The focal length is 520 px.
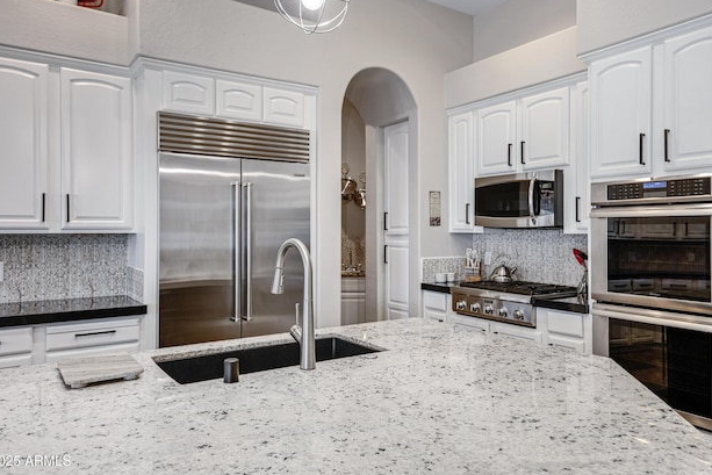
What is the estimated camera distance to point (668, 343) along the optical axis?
8.57ft

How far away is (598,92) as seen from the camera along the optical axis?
3.01m

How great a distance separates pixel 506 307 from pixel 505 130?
53.0 inches

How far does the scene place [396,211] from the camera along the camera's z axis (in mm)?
4738

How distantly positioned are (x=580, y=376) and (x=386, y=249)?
3379 millimetres

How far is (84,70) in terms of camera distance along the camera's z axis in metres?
3.19

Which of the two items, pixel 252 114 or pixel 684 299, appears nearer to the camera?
pixel 684 299

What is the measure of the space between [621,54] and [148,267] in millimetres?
2976

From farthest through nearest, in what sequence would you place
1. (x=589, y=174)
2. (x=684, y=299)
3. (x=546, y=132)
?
(x=546, y=132), (x=589, y=174), (x=684, y=299)

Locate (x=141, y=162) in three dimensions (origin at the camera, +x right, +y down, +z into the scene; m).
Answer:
(-1.33, -0.47, 3.26)

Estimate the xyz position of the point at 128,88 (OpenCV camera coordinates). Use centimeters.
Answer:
(-143, -94, 332)

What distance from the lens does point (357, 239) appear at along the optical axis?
5539mm

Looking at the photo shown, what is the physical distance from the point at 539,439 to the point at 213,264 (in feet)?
8.51

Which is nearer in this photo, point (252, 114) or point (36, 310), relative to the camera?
point (36, 310)

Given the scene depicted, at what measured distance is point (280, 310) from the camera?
3581 mm

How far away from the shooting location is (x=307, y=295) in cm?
160

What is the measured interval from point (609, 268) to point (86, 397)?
2.62 metres

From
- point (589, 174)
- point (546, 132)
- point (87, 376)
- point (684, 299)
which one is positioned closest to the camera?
point (87, 376)

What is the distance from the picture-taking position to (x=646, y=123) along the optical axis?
9.08 feet

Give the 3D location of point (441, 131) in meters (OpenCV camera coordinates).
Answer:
(0.72, -0.89, 4.41)

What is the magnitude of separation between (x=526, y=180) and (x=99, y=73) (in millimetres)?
2874

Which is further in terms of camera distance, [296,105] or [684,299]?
[296,105]

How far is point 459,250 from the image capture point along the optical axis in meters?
4.54
